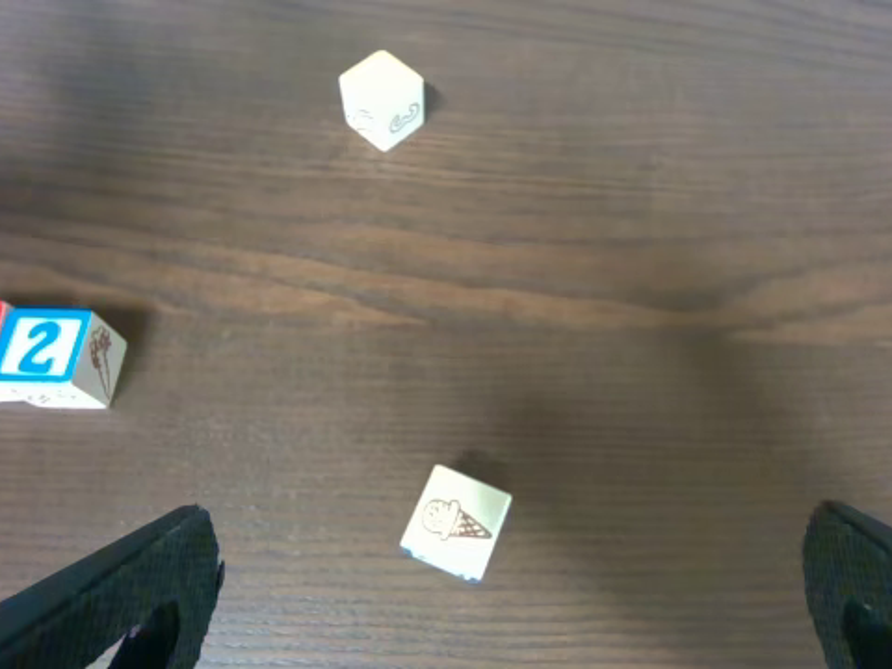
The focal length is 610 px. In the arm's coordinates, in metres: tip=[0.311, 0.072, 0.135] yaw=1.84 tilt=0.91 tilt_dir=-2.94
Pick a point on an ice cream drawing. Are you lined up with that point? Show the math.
Ice cream drawing: pixel (446, 521)
Going straight down, the gripper lands at: (470, 606)
Offset right in the picture ~ -0.011 m
Offset up in the picture ~ 0.026 m
Picture right, in the arm's axes = (cos(yaw), sin(yaw)) = (cos(1.84), sin(1.84)) = (-0.266, 0.964)
Picture up, in the arm's axes = (-sin(yaw), cos(yaw)) = (-0.964, -0.266)
Move = offset right * picture right + offset up * picture up = -0.011 * (-0.266, 0.964) + 0.026 * (-0.964, -0.266) = (-0.022, -0.018) m
Goal = tip + move = (0.311, 0.072) + (-0.022, -0.018) = (0.289, 0.054) m
Length of the move = sqrt((-0.022)**2 + (-0.018)**2) = 0.028 m
Lined up (within 0.02 m)? 0.028 >= 0.02, so no
